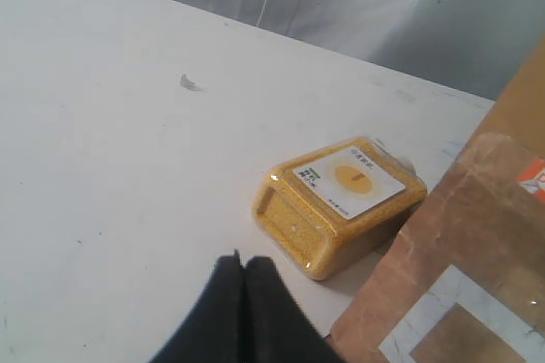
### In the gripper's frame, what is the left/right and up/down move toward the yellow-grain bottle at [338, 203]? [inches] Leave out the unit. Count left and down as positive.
(-2.8, 3.6)

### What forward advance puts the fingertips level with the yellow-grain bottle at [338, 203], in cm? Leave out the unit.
23.6

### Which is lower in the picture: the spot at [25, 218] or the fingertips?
the fingertips

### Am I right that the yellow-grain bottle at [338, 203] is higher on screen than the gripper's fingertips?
yes

